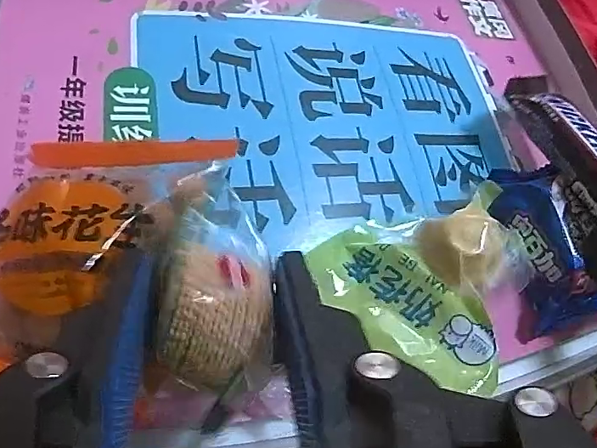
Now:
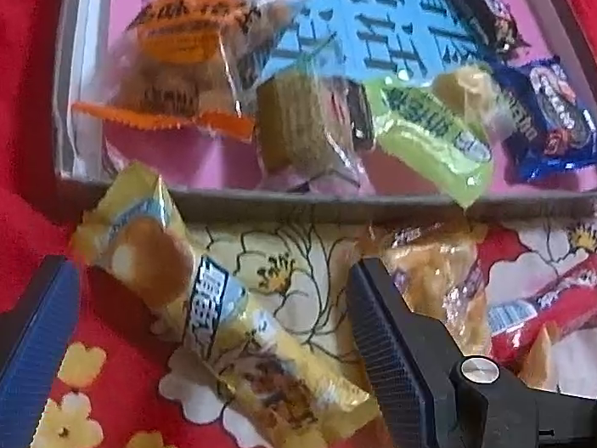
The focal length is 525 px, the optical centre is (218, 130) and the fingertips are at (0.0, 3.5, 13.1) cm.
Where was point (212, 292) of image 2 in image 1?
out of view
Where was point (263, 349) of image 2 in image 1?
out of view
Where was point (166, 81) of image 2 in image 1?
[33, 334]
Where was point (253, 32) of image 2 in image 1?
[145, 241]
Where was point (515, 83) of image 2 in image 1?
[532, 204]
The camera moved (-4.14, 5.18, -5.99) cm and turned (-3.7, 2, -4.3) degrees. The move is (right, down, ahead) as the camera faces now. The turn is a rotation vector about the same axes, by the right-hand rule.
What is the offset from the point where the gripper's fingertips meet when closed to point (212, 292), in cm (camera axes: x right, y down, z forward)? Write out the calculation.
Match in image 1: out of view, so can't triangulate
Estimated depth ≈ 14.7 cm
Right of the camera ≈ -0.2 cm
Down from the camera ≈ 4.7 cm
From the fingertips = (right, down, depth) - fingertips = (-0.2, 4.7, 14.7) - (0.0, 3.5, 13.1) = (-0.2, 1.2, 1.6) cm
Between the fingers? maybe
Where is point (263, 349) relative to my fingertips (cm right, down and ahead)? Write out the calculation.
Match in image 1: out of view, so can't triangulate
Estimated depth ≈ 14.7 cm
Right of the camera ≈ 1.4 cm
Down from the camera ≈ 6.6 cm
From the fingertips = (right, down, depth) - fingertips = (1.4, 6.6, 14.7) - (0.0, 3.5, 13.1) = (1.4, 3.1, 1.6) cm
Between the fingers? no
